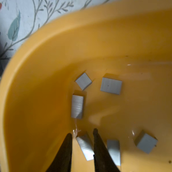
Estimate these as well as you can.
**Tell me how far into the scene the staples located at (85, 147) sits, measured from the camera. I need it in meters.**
0.105 m

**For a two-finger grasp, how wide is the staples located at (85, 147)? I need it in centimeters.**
1.2 cm

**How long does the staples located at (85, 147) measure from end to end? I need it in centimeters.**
2.7 cm

